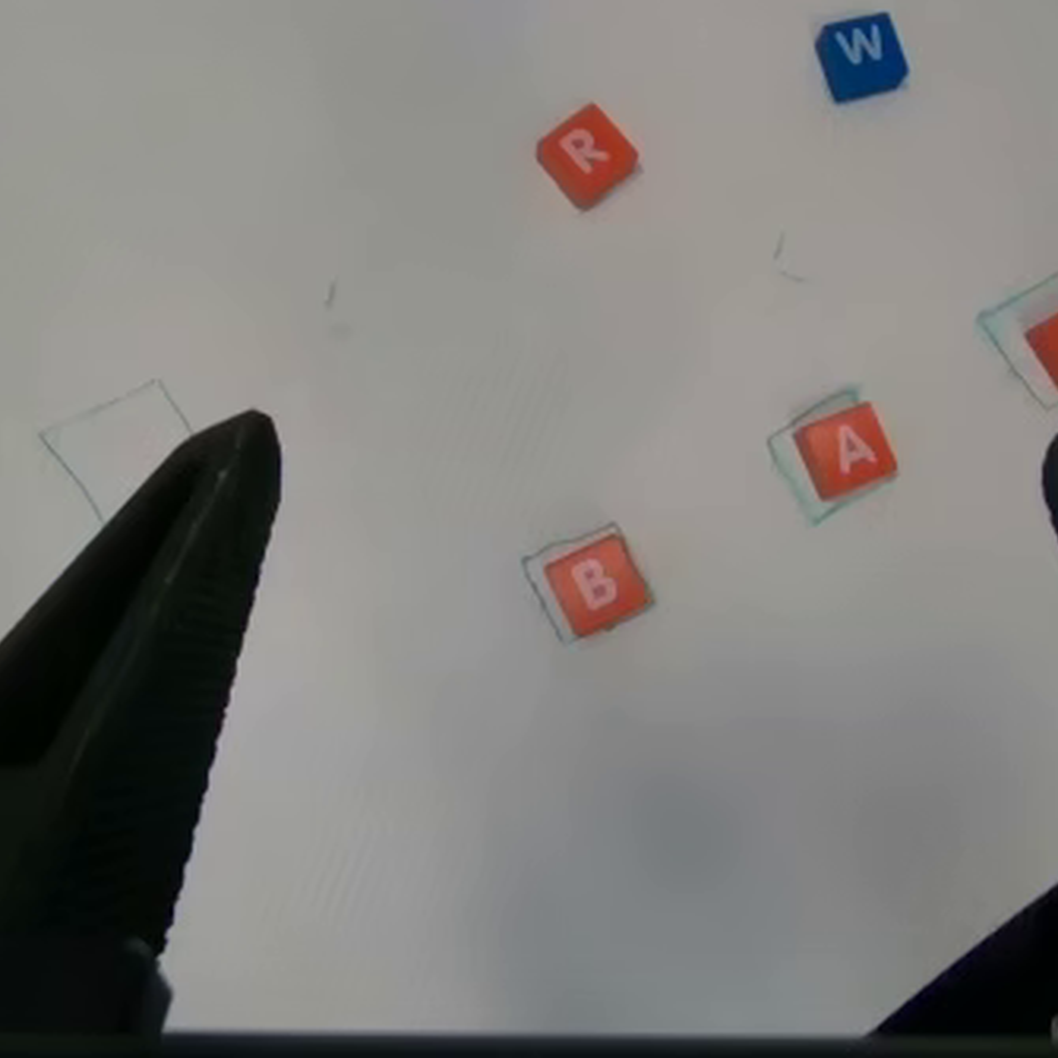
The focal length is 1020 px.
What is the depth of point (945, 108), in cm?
44.4
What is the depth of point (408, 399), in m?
0.403
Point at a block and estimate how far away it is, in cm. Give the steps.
Location: (863, 64)
Endpoints: (821, 68), (900, 45)
Apparent size = sqrt((900 - 821)**2 + (68 - 45)**2) = 82 px
Physical size ~ 3.5 cm
Depth = focal length * physical size / apparent size = 1020 * 3.5 / 82 = 43.5 cm
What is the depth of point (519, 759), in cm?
38.4
